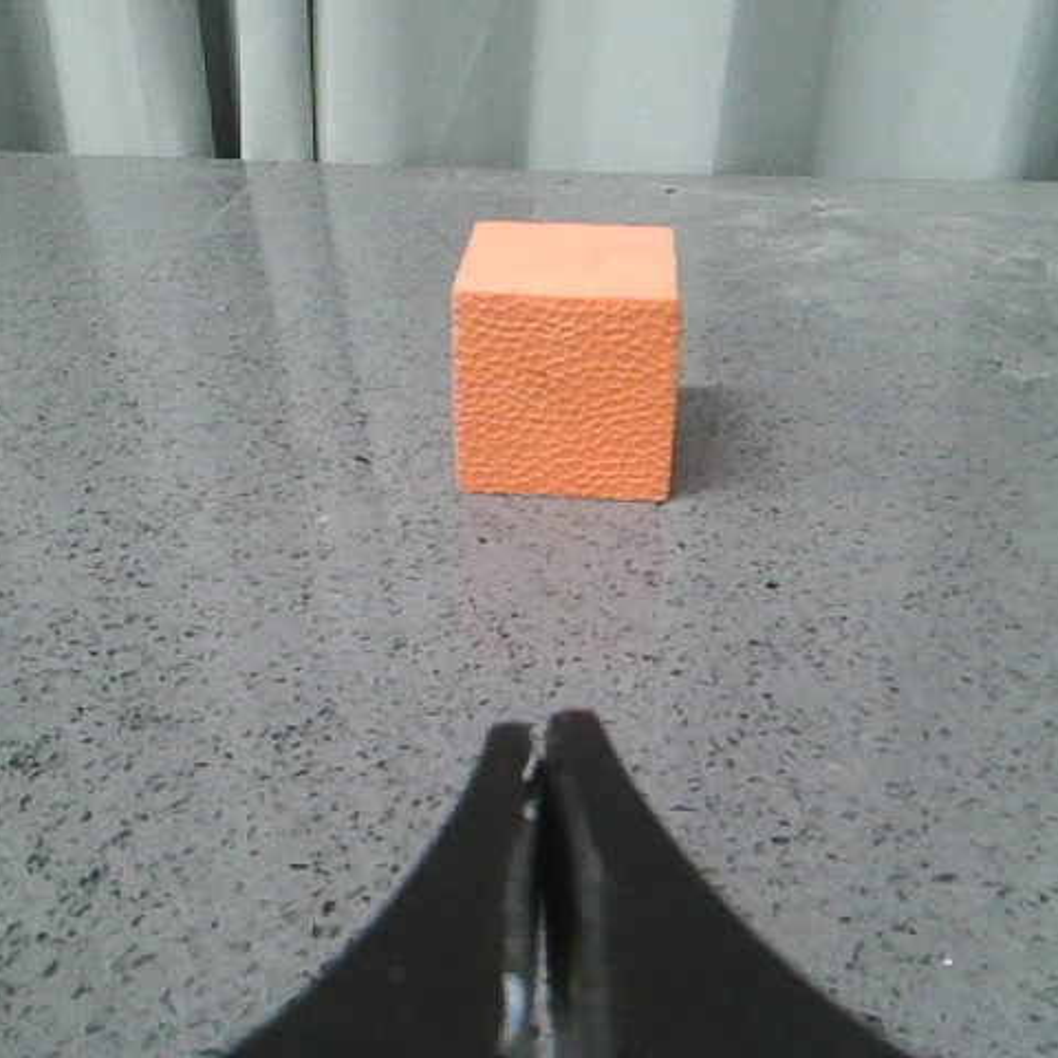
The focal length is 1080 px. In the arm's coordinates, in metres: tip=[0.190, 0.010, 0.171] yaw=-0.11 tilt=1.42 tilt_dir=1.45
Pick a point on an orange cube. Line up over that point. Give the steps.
Orange cube: at (569, 325)
Spot straight below the gripper: below the image
Error right in the image ≈ 0.005 m
Error up in the image ≈ 0.178 m
Image right, in the arm's axes = (cos(yaw), sin(yaw)) = (cos(-0.11), sin(-0.11)) = (0.994, -0.110)
Image up, in the arm's axes = (-sin(yaw), cos(yaw)) = (0.110, 0.994)
Move = error right × image right + error up × image up = 0.005 × (0.994, -0.110) + 0.178 × (0.110, 0.994) = (0.025, 0.176) m
New position = tip + move = (0.190, 0.010) + (0.025, 0.176) = (0.215, 0.186) m
Distance to move = √(0.025² + 0.176²) = 0.178 m
Lined up already (within 0.02 m)? 0.178 ≥ 0.02, so no
